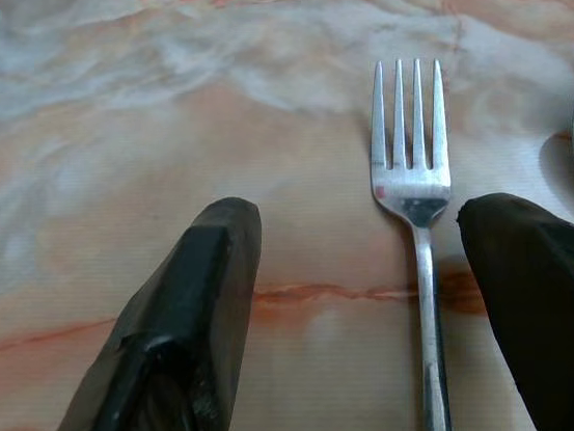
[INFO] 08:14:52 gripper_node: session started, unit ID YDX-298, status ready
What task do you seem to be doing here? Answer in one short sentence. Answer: I seem to be getting ready to pick up a fork with my gripper.
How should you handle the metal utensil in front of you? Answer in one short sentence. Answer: Grip it firmly by the handle and keep the pointed tines clear of people and surfaces.
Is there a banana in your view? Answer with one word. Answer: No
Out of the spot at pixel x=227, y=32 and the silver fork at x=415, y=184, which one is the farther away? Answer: spot at pixel x=227, y=32
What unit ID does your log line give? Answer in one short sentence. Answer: The log gives the unit ID as YDX-298.
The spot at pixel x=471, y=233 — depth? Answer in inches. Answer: 4
